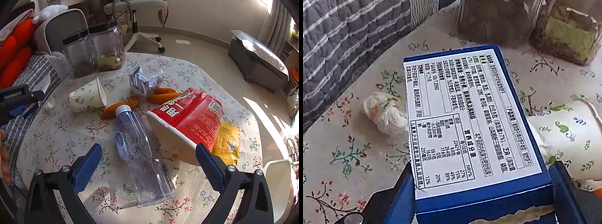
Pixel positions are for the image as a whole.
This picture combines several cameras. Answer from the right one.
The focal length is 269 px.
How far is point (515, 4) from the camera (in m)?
0.296
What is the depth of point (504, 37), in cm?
32.9
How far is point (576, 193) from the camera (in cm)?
8.9
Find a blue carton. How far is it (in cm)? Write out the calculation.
Pixel: (475, 136)
Edges: (410, 159), (533, 139)
Size in the image = √((533 − 410)² + (159 − 139)²) = 125 px
True size ≈ 5.5 cm
Depth = focal length × true size / size in the image = 269 × 5.5 / 125 = 11.8 cm
